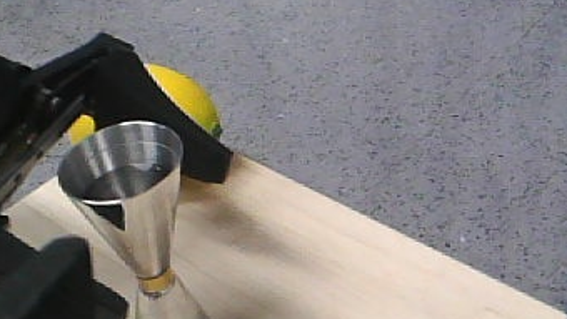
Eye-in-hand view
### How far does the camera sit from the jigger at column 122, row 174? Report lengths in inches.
12.6 in

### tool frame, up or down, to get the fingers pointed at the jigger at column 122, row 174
down

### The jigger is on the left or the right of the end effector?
left

